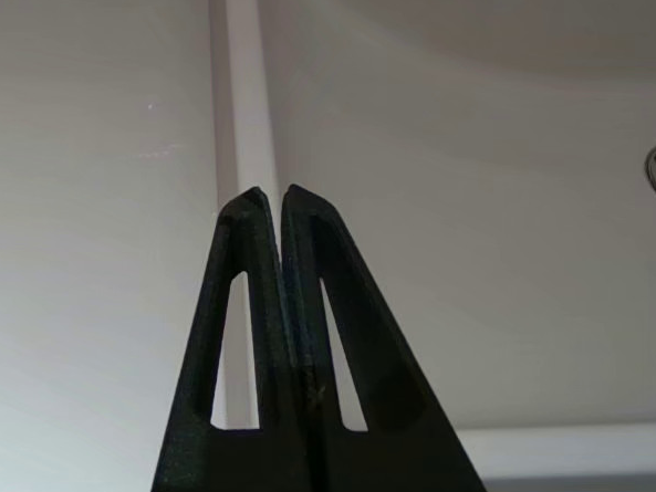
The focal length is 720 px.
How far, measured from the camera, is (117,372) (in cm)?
26.8

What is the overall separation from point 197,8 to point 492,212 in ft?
0.696

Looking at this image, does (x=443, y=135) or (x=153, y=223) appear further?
(x=443, y=135)

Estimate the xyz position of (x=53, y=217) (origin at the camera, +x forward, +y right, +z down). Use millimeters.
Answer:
(305, -123, -13)

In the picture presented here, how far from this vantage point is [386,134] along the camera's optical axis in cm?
44.3

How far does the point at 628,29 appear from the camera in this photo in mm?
507

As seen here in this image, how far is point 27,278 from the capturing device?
284 millimetres

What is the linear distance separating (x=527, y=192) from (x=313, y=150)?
145 millimetres

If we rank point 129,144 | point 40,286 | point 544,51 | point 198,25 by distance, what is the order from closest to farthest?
point 40,286
point 129,144
point 198,25
point 544,51

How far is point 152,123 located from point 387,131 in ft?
0.506

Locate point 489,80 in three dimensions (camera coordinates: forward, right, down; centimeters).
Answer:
(50.3, 10.6, -11.2)

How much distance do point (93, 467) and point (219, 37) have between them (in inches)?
8.34

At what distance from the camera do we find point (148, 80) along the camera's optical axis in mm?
371

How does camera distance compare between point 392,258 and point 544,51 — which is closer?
point 392,258

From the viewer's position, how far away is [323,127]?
41.0 centimetres

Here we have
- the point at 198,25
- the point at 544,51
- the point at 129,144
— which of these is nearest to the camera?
the point at 129,144

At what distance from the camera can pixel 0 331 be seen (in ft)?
0.875

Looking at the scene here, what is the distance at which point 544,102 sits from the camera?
0.510 metres

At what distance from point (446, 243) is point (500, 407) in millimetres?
96

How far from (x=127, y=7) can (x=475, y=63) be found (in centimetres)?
23.4

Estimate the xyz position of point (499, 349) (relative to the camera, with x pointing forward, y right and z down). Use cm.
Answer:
(38.8, 8.6, 5.4)

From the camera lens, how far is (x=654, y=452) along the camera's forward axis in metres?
0.255

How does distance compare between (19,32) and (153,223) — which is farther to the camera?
(19,32)
